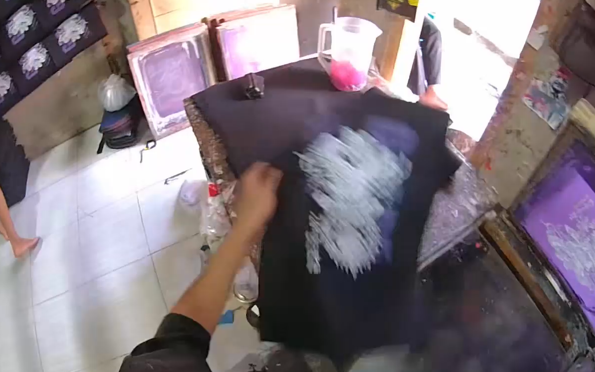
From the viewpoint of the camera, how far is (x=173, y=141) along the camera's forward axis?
1595 millimetres

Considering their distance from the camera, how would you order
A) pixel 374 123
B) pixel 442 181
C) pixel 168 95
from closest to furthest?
pixel 374 123, pixel 442 181, pixel 168 95

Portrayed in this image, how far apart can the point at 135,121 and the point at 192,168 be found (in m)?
0.51

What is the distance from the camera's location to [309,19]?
5.938 feet

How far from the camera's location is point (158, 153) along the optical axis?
1.56 metres

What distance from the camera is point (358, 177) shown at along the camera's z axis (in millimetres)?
558

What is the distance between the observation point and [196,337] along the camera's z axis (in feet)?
1.24

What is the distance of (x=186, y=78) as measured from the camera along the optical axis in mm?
1541

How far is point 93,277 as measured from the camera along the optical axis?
1067mm

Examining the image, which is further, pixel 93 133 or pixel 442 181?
pixel 93 133

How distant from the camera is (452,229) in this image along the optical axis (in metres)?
0.64

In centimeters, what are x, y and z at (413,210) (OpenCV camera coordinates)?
(23.5, 5.1, 58.9)

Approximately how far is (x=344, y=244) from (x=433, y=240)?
0.24 metres

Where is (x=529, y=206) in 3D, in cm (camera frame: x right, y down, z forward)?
(44.9, 3.9, 46.8)

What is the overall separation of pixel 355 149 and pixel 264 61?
1242mm

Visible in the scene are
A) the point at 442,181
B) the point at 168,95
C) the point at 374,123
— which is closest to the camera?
the point at 374,123

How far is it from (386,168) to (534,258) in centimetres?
46.2

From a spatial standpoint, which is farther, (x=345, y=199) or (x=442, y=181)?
(x=442, y=181)

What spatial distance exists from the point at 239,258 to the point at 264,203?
0.327ft

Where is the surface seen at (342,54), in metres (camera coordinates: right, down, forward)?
(0.131, -0.388, 0.835)

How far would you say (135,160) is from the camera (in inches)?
60.15

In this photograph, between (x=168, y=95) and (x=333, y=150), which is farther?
(x=168, y=95)

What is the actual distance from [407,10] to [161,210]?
4.202 feet
